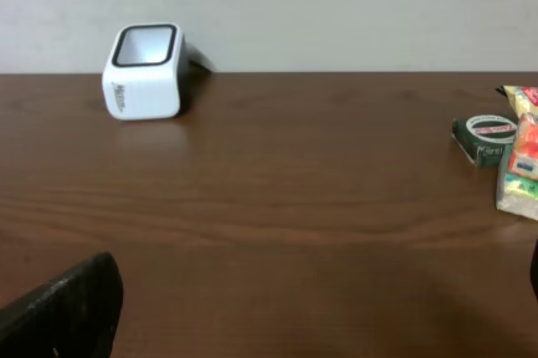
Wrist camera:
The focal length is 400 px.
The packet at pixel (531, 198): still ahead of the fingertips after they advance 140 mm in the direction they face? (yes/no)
Yes.
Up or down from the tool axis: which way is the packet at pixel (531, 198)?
Down.
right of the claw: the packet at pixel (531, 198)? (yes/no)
Yes.
